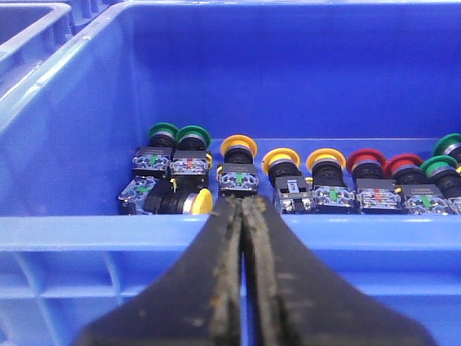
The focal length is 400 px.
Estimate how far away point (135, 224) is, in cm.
14.6
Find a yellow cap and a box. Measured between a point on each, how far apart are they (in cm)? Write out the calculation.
Yellow cap: at (282, 153), depth ~ 38.5 cm
Box: at (347, 76), depth ~ 42.5 cm
Offset across the image ~ 10.8 cm
Depth offset = 42.5 - 38.5 = 4.0 cm
Distance = sqrt(offset across the image**2 + depth offset**2) = sqrt(10.8**2 + 4.0**2) = 11.5 cm
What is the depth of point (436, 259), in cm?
15.1
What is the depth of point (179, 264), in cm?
7.9
